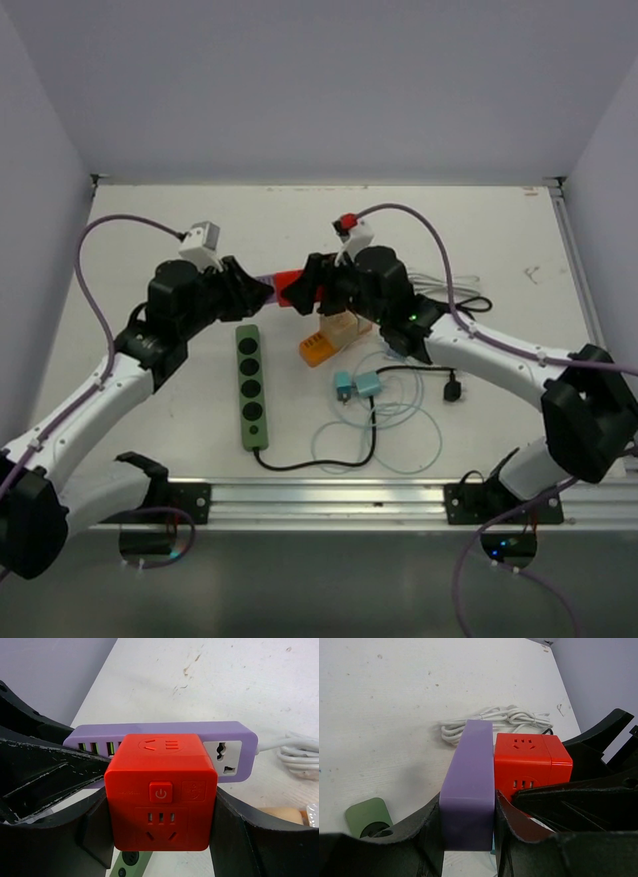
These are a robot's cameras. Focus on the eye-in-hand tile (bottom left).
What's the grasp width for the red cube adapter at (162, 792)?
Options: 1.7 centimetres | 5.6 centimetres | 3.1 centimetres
5.6 centimetres
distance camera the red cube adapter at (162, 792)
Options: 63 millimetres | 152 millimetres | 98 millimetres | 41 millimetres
98 millimetres
